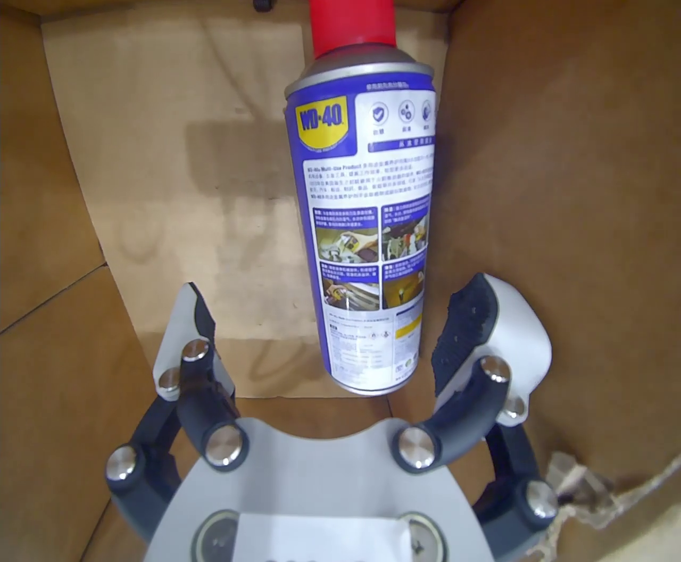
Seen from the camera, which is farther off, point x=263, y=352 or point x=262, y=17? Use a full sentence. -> For point x=263, y=352 versus point x=262, y=17, the deeper object is point x=263, y=352.
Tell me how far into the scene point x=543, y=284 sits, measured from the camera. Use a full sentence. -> In camera coordinates, point x=543, y=284 has a depth of 79 millimeters.
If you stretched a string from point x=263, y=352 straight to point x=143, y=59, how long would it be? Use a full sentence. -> Point x=143, y=59 lies at a distance from point x=263, y=352 of about 210 millimeters.
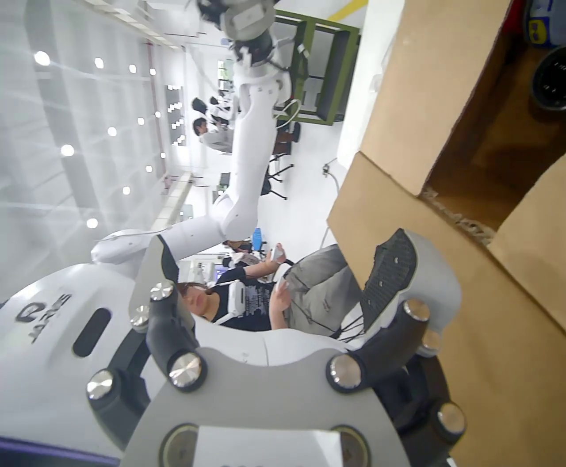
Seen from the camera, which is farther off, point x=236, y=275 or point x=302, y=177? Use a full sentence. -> For point x=236, y=275 versus point x=302, y=177, the deeper object is point x=302, y=177.
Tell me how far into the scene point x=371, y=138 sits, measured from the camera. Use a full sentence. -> In camera coordinates, point x=371, y=138 has a depth of 242 millimeters.
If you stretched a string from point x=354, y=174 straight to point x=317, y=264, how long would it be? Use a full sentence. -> Point x=317, y=264 lies at a distance from point x=354, y=174 of about 813 millimeters.
